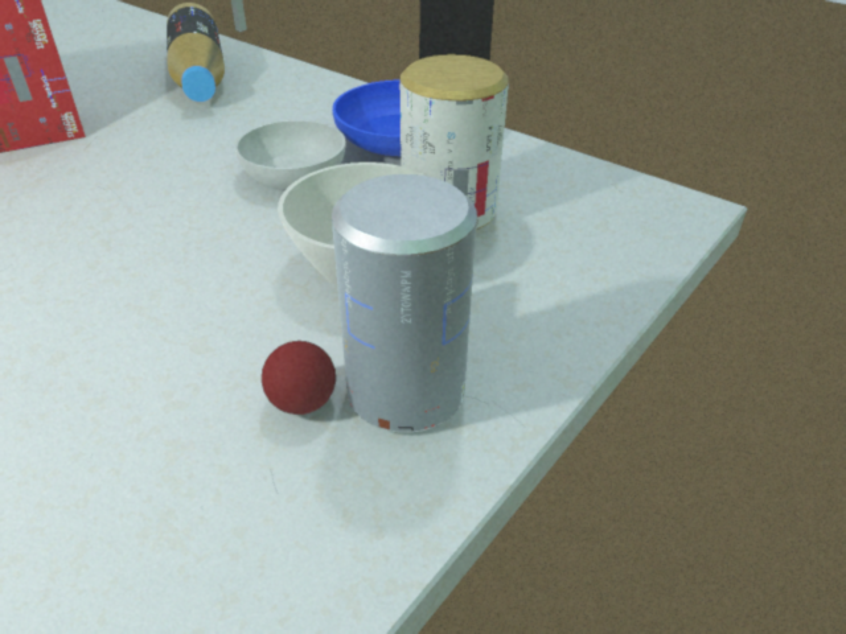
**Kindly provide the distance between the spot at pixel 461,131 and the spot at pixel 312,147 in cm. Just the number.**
19

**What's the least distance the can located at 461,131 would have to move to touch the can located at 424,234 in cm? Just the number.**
13

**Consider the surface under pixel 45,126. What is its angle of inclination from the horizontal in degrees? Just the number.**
90

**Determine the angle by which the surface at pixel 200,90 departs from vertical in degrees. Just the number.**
0

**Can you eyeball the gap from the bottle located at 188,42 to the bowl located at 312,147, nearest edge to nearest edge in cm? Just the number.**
11

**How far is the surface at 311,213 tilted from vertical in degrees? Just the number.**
26

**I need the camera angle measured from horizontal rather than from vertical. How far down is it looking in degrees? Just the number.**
40

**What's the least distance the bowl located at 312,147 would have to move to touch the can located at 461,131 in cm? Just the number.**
6

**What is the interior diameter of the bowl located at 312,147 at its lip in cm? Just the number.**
9

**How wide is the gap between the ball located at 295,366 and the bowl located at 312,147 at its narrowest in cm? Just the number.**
20

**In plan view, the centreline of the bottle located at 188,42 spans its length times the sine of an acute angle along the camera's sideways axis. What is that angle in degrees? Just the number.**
17

